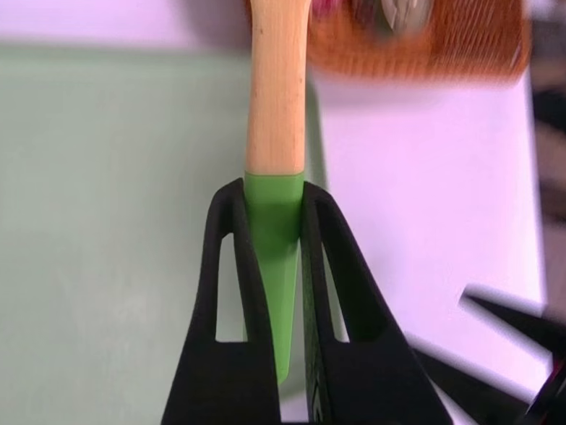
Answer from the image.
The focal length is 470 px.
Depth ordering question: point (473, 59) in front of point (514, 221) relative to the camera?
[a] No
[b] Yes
b
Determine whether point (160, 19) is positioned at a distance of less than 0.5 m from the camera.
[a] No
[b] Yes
b
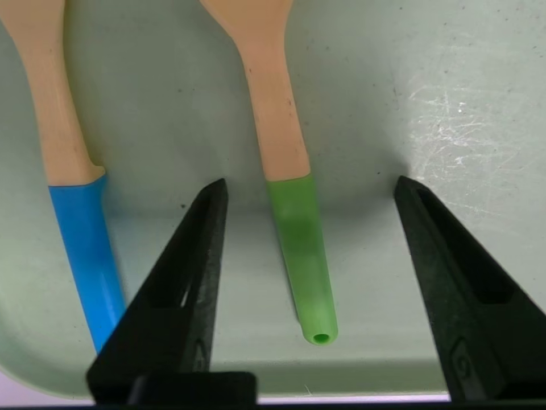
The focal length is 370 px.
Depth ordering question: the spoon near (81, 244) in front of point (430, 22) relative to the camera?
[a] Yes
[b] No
b
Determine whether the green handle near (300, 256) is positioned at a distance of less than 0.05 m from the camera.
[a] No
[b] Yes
a
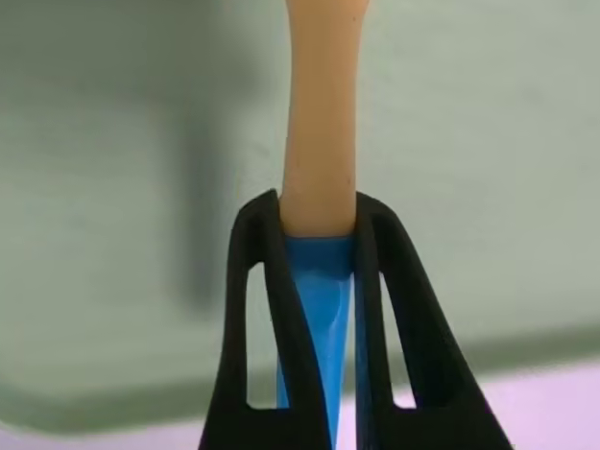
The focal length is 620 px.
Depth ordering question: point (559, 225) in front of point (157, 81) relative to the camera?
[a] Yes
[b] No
b
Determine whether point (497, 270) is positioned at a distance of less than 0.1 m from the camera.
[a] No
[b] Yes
a
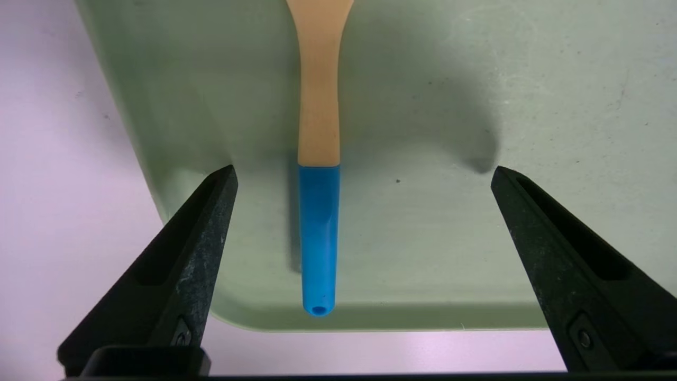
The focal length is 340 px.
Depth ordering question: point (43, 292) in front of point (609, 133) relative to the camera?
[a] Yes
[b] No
b
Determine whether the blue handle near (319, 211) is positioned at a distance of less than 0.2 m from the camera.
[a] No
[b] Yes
b
